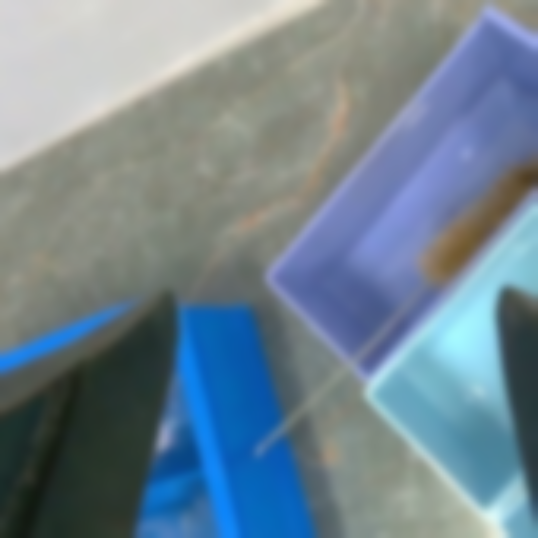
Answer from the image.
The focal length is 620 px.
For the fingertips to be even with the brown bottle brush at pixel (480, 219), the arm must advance 14.3 centimeters.
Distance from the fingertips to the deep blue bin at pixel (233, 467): 18.4 centimeters.
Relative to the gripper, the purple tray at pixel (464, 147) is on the right.
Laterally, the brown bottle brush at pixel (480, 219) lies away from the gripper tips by 7.7 centimeters to the right.
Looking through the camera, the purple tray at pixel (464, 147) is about 35.1 centimeters away.
